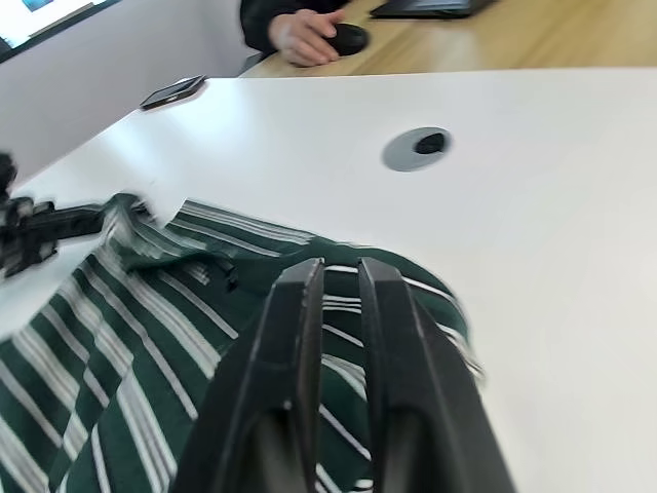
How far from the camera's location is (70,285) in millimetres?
280

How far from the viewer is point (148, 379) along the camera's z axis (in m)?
0.192

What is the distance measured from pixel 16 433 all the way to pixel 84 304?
0.100 metres

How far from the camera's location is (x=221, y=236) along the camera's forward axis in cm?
26.3

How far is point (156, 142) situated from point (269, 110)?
0.694 feet

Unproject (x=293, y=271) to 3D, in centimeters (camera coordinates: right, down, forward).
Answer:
(-1.0, 0.2, 8.4)

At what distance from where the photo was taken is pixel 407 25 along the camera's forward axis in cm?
46.9

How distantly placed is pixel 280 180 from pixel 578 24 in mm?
344

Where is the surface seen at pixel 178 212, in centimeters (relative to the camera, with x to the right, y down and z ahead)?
(-15.3, -5.2, 31.5)

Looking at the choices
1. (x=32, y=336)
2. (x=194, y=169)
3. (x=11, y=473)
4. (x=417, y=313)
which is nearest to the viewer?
(x=417, y=313)

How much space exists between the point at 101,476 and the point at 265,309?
17.4cm

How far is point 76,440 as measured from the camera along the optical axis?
0.618 feet

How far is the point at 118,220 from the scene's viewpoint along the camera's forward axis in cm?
31.0

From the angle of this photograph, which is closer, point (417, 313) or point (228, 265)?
point (417, 313)

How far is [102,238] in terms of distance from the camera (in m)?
0.325

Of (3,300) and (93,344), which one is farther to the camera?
(3,300)

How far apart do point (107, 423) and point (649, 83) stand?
41.4cm

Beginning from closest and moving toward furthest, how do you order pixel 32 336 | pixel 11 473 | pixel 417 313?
1. pixel 417 313
2. pixel 11 473
3. pixel 32 336

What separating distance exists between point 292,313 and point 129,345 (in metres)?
0.203

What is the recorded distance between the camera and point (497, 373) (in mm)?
129

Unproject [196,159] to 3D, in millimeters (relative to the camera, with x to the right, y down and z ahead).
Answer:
(-168, -131, 395)

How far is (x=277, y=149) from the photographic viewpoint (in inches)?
13.19

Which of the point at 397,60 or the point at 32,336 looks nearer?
the point at 32,336
